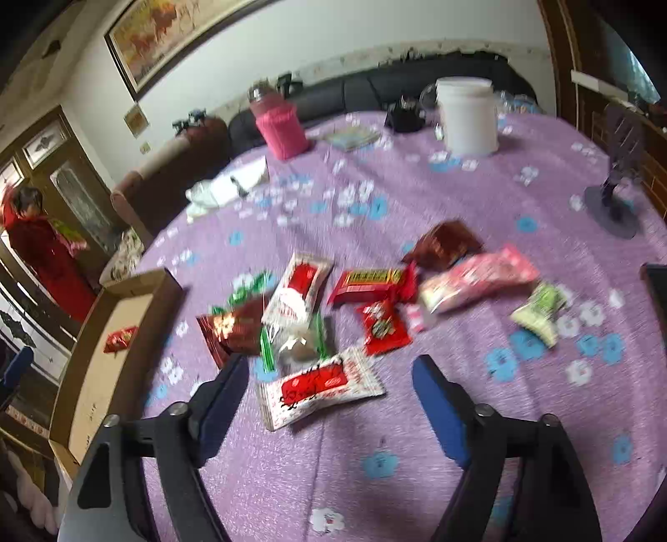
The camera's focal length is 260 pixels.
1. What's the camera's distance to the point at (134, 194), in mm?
981
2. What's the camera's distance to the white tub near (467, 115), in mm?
236
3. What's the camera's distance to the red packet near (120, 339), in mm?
243
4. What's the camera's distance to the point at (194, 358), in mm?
213
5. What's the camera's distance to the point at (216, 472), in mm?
135
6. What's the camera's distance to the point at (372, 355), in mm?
163
